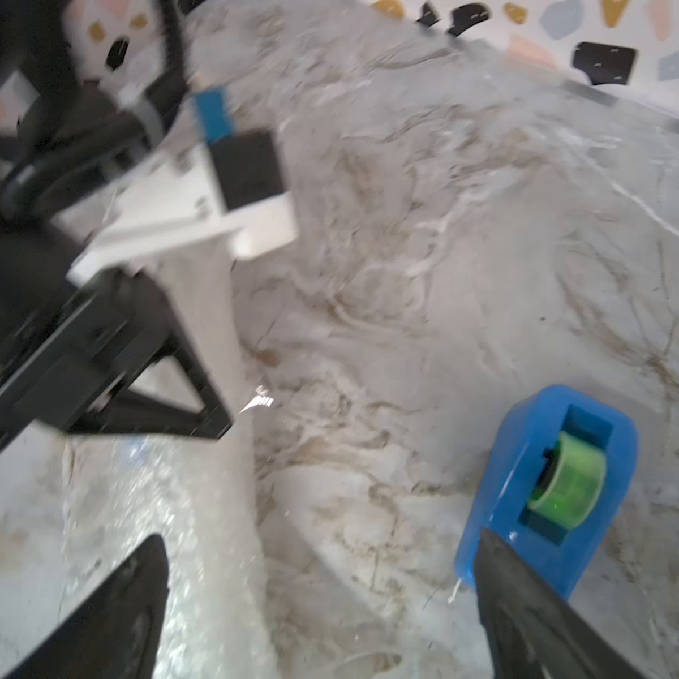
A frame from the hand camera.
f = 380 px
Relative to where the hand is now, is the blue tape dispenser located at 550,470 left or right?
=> right
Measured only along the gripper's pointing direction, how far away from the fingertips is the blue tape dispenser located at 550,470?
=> 0.089 metres
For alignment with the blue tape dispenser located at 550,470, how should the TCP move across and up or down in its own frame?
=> 0.120 metres right, 0.061 metres down
